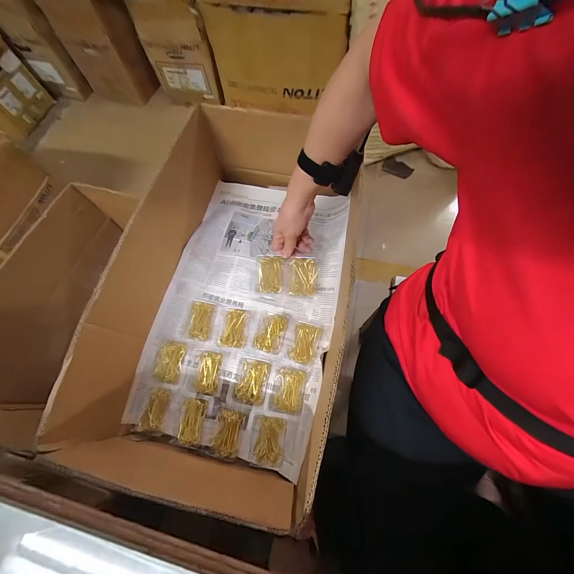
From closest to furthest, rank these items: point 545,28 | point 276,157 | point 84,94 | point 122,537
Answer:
point 545,28
point 122,537
point 276,157
point 84,94

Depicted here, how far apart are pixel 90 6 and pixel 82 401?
1.816 metres

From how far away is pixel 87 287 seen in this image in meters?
0.921

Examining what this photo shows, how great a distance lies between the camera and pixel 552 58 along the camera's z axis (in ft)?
0.453

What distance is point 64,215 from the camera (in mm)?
808

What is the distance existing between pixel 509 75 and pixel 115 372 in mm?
560

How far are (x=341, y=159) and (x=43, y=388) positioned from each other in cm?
101.2

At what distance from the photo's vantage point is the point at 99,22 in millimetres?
1339

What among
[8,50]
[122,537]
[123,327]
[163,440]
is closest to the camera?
[122,537]

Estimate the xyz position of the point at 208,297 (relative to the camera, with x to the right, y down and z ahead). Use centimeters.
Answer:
(-16.3, 2.1, 57.0)

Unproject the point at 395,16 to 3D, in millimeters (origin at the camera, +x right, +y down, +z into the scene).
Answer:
(95, -235, 240)

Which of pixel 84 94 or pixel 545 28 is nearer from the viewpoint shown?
pixel 545 28

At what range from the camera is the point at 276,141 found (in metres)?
0.557

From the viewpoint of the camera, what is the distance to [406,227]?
1.221 m

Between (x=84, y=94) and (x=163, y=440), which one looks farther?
(x=84, y=94)

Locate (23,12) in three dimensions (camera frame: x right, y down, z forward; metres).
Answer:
(-1.347, -1.404, 1.413)

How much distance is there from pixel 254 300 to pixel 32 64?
7.509 feet

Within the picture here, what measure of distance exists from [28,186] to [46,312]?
490 mm

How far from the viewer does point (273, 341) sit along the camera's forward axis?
1.719 feet

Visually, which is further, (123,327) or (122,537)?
(123,327)

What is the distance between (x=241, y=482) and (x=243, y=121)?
60.6cm

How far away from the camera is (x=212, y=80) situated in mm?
1526

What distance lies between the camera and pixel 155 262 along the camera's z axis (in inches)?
20.49
